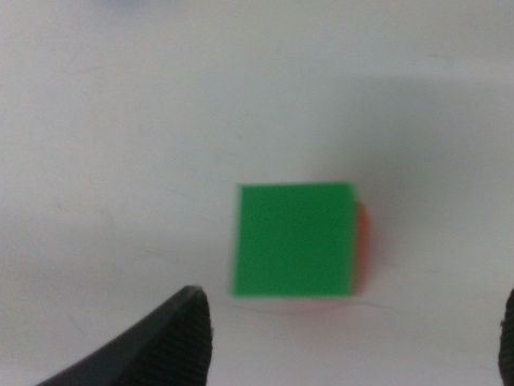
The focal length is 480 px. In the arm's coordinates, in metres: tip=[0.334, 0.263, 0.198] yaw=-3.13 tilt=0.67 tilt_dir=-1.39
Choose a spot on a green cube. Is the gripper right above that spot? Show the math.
Green cube: pixel (295, 253)
Where the gripper would land: (379, 339)
Offset right in the picture: about -0.030 m
Offset up in the picture: about 0.032 m
Picture right, in the arm's axes = (cos(yaw), sin(yaw)) = (cos(-3.13), sin(-3.13)) = (-1.000, -0.012)
Picture up, in the arm's axes = (-sin(yaw), cos(yaw)) = (0.012, -1.000)
Move = offset right * picture right + offset up * picture up = -0.030 * (-1.000, -0.012) + 0.032 * (0.012, -1.000) = (0.030, -0.032) m
Goal = tip + move = (0.334, 0.263) + (0.030, -0.032) = (0.364, 0.231) m
Distance to move = sqrt(0.030^2 + (-0.032)^2) = 0.044 m
Lined up (within 0.02 m)? 0.044 >= 0.02, so no
